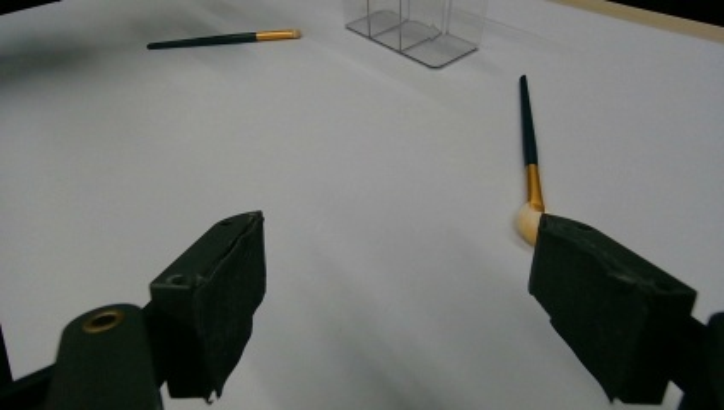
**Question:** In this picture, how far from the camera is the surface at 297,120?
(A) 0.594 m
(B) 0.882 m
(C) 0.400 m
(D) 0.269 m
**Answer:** D

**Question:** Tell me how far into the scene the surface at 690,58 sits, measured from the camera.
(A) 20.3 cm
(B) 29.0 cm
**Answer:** B

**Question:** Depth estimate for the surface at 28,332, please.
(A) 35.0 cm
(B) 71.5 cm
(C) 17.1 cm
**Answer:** C

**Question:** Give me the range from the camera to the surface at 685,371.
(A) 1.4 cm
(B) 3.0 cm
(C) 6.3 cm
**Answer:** C

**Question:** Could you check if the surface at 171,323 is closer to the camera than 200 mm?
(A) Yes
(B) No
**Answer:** A

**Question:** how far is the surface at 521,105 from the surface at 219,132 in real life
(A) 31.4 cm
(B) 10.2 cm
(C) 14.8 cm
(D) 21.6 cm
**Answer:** D

